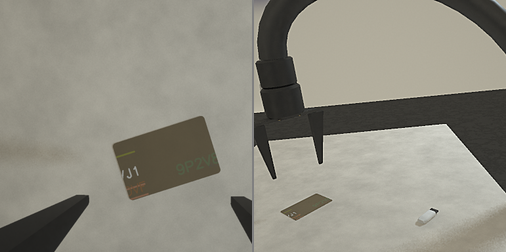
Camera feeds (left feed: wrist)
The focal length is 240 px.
Query: How far is the card located at (166, 158) from the end effector fingertips? In inches, please. Return JSON.
Result: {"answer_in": 3}
